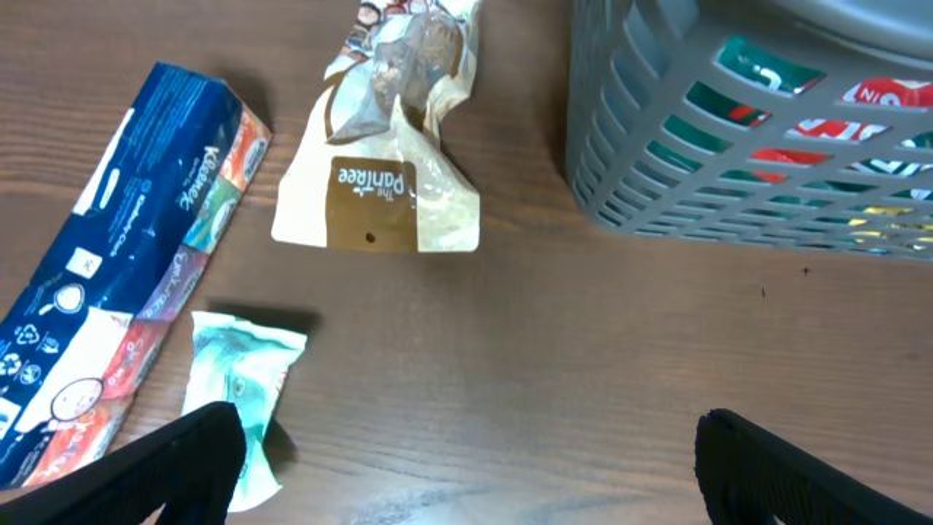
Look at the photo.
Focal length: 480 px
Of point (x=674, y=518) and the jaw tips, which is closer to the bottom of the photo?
Point (x=674, y=518).

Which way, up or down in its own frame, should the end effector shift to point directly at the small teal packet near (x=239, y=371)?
Down.

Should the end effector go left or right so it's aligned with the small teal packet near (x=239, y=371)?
Left.

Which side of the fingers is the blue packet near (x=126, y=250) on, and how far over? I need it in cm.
Left 20.6cm.

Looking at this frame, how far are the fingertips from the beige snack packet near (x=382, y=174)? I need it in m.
0.257m.

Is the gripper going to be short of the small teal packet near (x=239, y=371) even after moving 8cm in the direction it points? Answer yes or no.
Yes.

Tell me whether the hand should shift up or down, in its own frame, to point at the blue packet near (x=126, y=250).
Down.

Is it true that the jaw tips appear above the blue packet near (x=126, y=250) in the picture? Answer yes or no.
No.

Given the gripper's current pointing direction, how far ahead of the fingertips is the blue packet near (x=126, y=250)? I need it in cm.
18.5cm.

